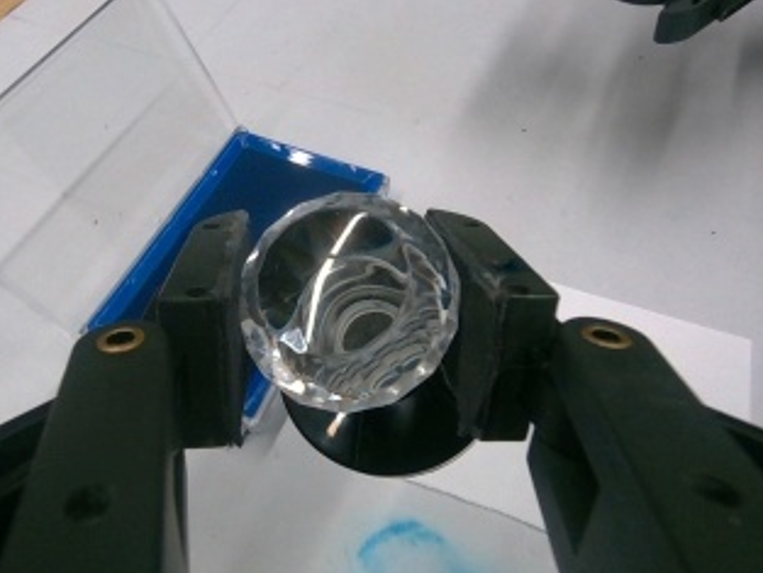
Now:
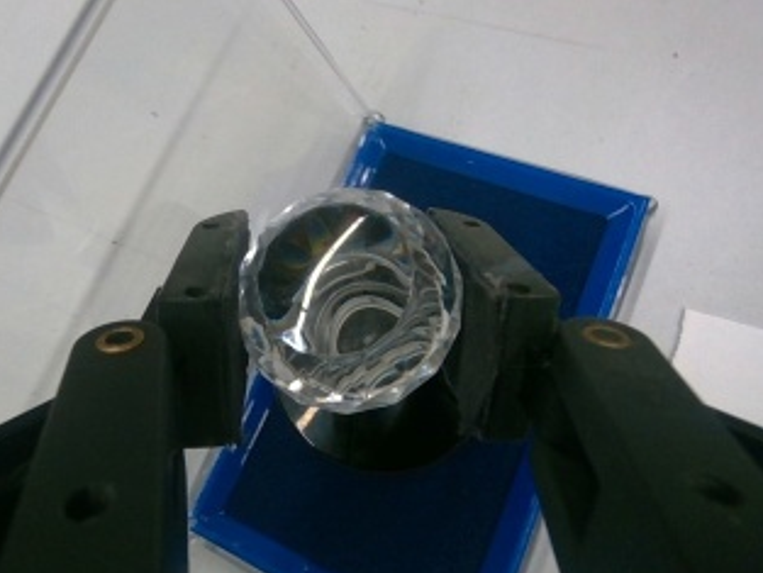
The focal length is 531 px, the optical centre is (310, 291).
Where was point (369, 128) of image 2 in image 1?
[237, 136]
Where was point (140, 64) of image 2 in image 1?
[101, 99]
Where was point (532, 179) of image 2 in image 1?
[324, 164]
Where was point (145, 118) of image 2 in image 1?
[98, 128]
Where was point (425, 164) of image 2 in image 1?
[266, 154]
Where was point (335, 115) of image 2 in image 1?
[222, 136]
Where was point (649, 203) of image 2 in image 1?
[384, 178]
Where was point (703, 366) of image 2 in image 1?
hidden
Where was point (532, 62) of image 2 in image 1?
[340, 119]
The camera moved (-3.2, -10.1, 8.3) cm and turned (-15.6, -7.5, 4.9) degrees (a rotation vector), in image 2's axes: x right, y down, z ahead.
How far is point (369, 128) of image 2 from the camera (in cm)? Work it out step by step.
In image 1: (237, 136)
Lens distortion: small
Without the rotation = (237, 136) rotated by (15.6, 7.5, -4.9) degrees = (281, -31)
Disparity in y = -31 − 128 = -159 px
Pixels from centre = -31 − 291 = -322 px
Depth = (focal length × move down − pixels from centre × move ahead) / disparity = (531 × (-10.1) − (-322) × 8.3) / (-159) = (-5363.1 − (-2672.6)) / (-159) = -2690.5 / (-159) = 16.9 cm
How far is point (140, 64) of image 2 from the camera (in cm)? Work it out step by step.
In image 1: (101, 99)
Lens distortion: small
Without the rotation = (101, 99) rotated by (15.6, 7.5, -4.9) degrees = (131, -54)
Disparity in y = -54 − 64 = -118 px
Pixels from centre = -54 − 291 = -345 px
Depth = (focal length × move down − pixels from centre × move ahead) / disparity = (531 × (-10.1) − (-345) × 8.3) / (-118) = (-5363.1 − (-2863.5)) / (-118) = -2499.6 / (-118) = 21.2 cm
